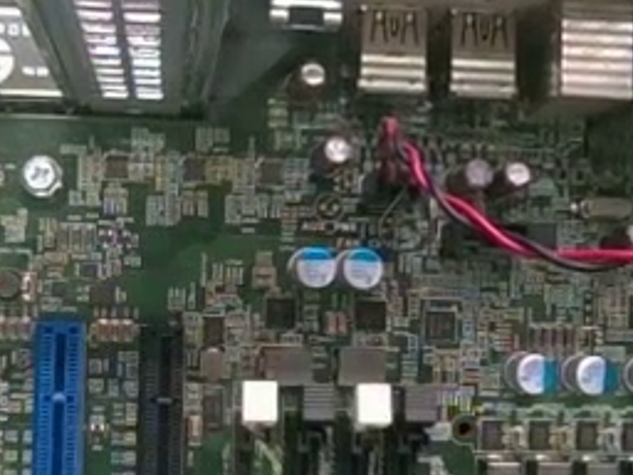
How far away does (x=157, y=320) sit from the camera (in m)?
0.197

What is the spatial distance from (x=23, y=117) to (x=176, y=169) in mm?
33

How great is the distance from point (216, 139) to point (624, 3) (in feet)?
0.272

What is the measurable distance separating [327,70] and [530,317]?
0.222 feet

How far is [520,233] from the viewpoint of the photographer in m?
0.204

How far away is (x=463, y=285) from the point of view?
0.686ft

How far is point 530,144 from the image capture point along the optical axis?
0.700 feet

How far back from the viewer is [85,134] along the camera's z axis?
0.655 ft

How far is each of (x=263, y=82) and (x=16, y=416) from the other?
8.6 centimetres

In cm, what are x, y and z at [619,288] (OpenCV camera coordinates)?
(6.5, 1.1, 21.4)

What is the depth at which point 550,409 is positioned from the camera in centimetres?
21.0

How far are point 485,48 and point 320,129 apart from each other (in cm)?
3.7

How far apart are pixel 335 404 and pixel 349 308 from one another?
21 millimetres

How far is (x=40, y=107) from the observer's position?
0.647 feet

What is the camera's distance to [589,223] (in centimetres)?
21.4

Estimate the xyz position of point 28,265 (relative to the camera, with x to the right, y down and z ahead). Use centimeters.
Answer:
(-5.9, 0.6, 19.5)

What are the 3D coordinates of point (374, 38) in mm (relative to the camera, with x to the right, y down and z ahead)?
(11, -38, 192)

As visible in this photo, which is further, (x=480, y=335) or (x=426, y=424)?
(x=480, y=335)

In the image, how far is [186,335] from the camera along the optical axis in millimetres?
199
